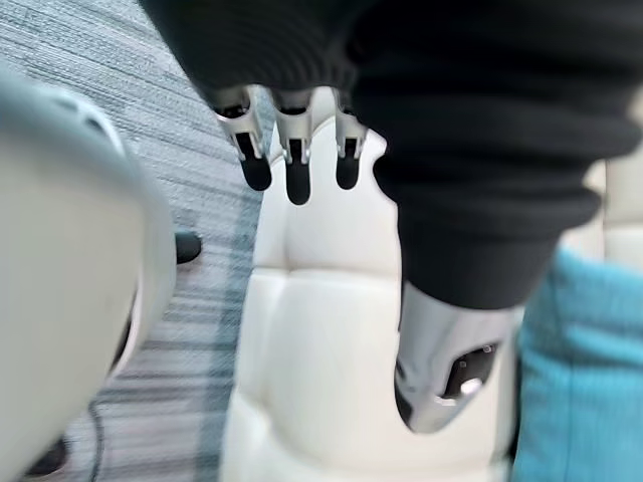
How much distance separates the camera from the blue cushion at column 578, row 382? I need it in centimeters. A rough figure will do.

30

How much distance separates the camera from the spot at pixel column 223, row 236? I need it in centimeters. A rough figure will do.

61

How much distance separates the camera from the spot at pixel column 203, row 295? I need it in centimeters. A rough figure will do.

58

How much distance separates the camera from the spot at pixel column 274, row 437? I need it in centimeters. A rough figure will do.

35

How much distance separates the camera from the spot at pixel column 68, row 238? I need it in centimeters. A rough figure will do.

15

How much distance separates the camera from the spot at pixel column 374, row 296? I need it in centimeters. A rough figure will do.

31

